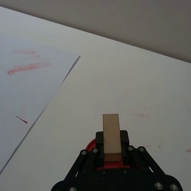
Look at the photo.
whats closer to the camera the counter at (171, 96) or the surface at (16, 16)

counter at (171, 96)

Please tell me the depth of the surface at (125, 60) as seen from the camera. (Unit: mm) A rough figure will do. Leave out the unit.

336

So how far away from us is the surface at (60, 86) in this picture in mm? A rough figure will do. Leave out the unit.

287

